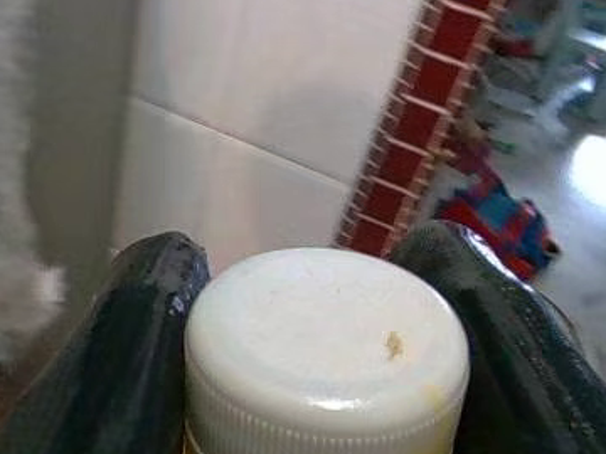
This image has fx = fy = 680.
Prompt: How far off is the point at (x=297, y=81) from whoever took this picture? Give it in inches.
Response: 29.0 in.

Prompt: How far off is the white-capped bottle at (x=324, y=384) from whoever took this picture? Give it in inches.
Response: 2.4 in.

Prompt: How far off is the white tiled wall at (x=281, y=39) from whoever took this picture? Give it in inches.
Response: 28.4 in.

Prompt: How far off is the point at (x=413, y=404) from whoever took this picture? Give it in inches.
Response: 2.4 in.

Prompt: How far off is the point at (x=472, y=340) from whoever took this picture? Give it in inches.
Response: 2.8 in.

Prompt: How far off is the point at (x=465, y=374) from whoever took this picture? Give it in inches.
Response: 2.7 in.

